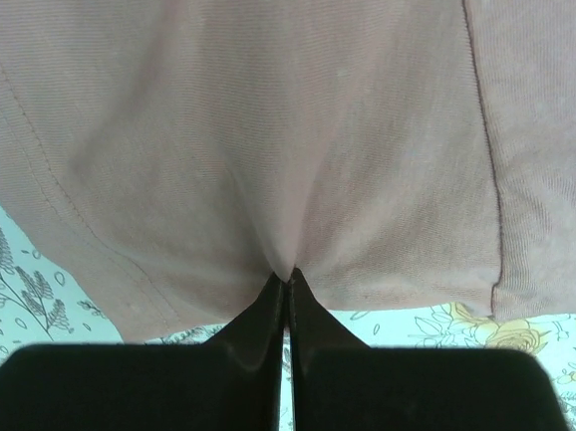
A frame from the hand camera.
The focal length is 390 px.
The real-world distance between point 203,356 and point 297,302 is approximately 75 mm.
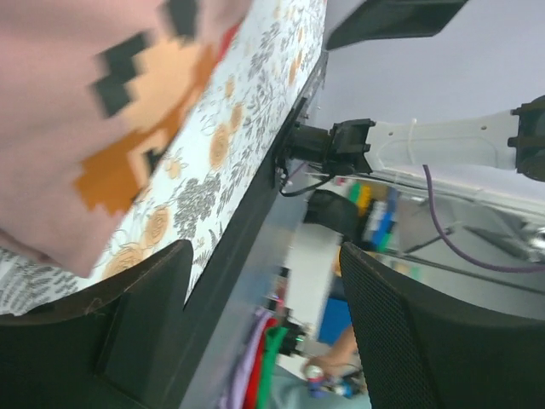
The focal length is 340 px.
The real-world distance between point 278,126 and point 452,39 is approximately 441 mm.
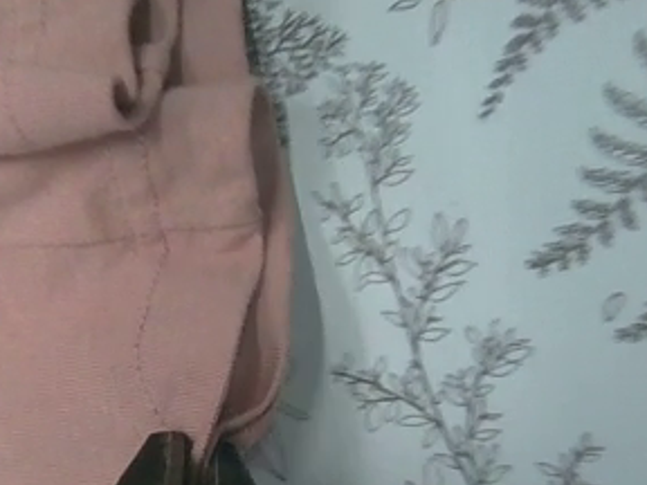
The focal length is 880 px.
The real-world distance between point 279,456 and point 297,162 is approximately 55 mm.
